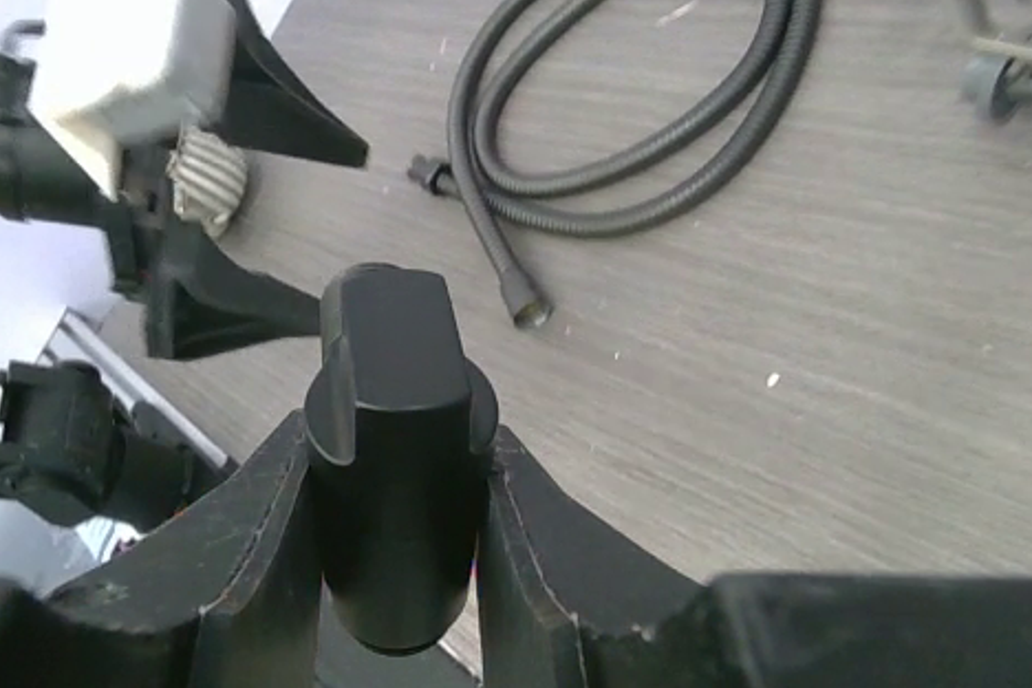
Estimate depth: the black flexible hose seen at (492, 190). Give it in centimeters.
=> About 52.2 cm.
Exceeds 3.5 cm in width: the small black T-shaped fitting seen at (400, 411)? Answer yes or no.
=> No.
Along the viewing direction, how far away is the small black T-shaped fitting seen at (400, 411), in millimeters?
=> About 97 mm.
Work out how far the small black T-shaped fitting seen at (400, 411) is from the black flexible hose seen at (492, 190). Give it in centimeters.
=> About 43.8 cm.
